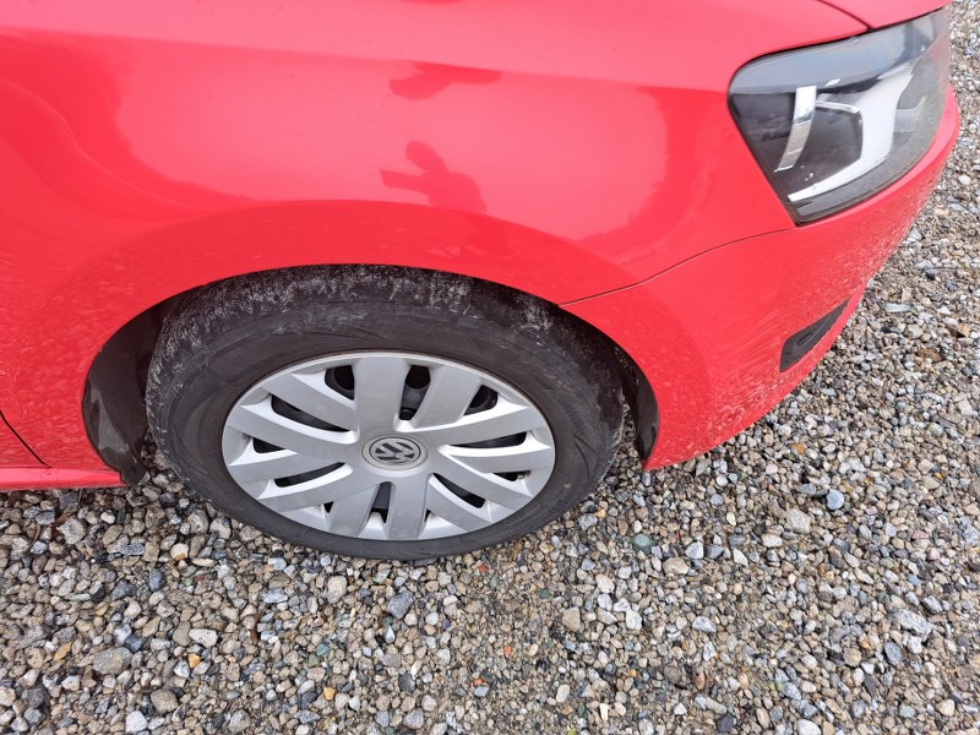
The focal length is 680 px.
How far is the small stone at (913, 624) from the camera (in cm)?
99.3
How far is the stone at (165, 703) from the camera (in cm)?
93.8
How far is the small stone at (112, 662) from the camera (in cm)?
97.2
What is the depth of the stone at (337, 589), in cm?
102.7
